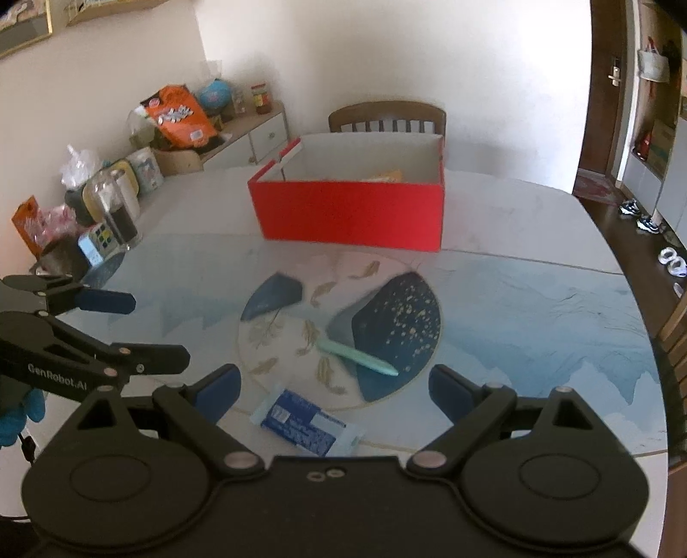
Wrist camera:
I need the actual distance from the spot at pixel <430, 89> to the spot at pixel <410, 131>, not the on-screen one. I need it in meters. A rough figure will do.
0.20

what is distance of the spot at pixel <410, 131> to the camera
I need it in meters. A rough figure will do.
1.12

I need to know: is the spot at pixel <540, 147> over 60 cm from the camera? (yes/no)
Yes

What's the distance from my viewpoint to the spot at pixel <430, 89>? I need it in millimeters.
1003

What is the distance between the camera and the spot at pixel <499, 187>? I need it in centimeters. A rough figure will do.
55

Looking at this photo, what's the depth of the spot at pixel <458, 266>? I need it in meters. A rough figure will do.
0.41

